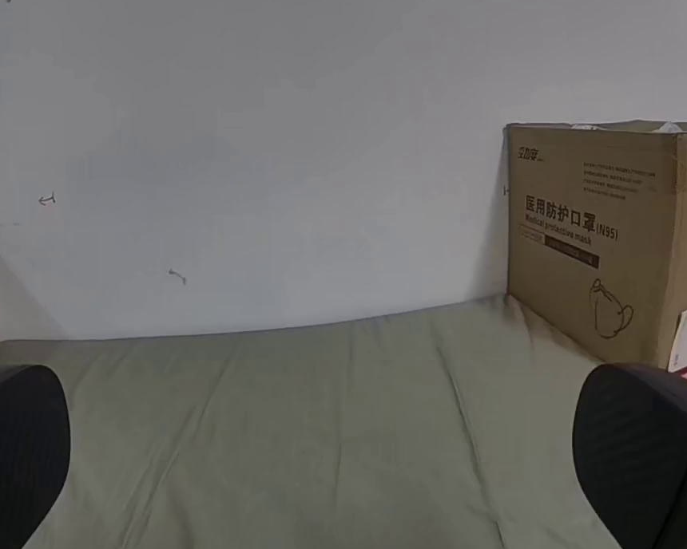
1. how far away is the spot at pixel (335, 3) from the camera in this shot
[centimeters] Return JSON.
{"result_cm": 99.2}
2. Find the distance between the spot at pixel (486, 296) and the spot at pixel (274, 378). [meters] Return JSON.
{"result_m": 0.687}
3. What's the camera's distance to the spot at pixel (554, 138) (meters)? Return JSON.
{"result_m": 0.989}
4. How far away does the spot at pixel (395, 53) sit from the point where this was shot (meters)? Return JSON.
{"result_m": 1.064}
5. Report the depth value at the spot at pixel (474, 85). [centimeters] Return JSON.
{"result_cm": 113.4}
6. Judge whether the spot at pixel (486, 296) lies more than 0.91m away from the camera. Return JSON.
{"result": true}
